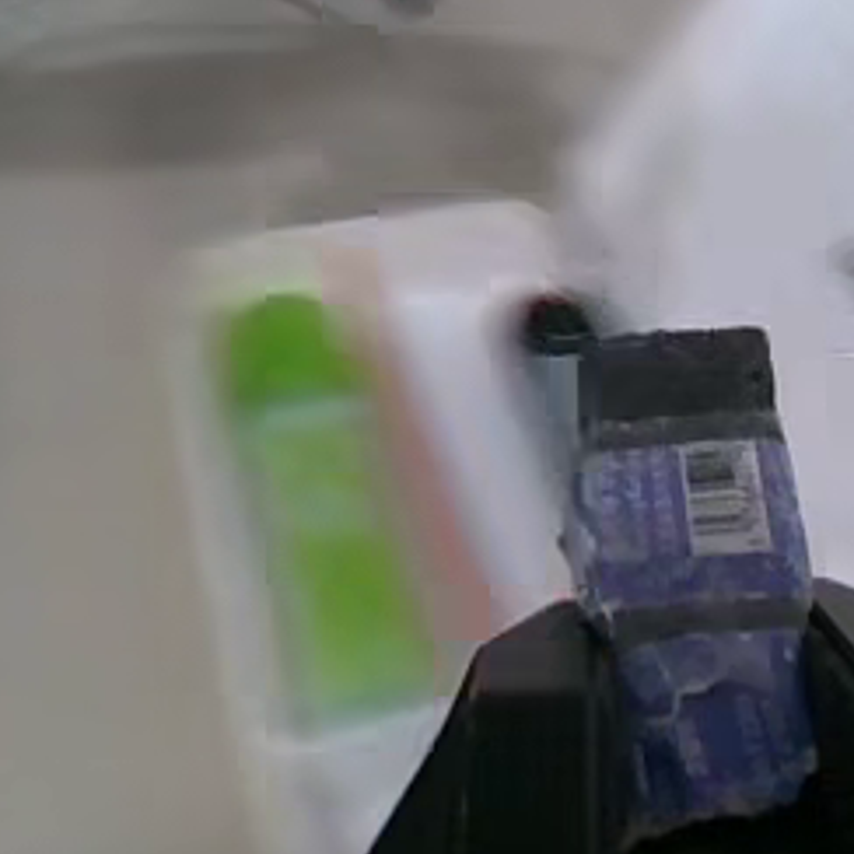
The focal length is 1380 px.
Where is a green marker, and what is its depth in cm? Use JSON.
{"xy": [288, 372], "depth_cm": 29.1}
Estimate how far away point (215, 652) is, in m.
0.240
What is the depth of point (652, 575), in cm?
8.9
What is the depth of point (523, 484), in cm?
26.5
